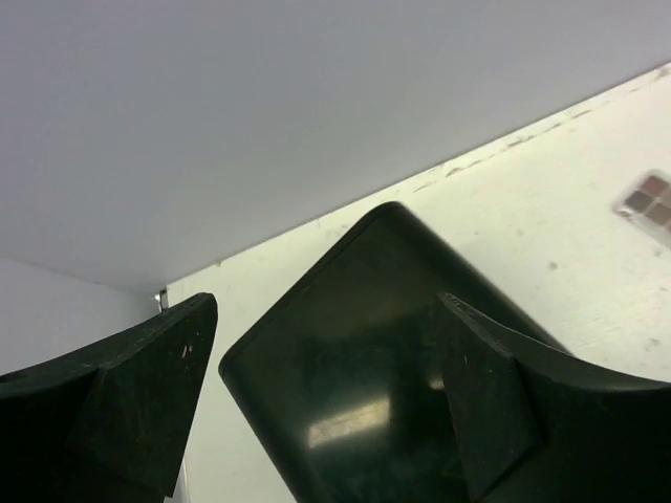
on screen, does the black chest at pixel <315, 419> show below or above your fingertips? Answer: below
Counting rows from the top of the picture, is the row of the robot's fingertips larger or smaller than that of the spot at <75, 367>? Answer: smaller
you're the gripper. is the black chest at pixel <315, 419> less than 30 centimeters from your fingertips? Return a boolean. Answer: true
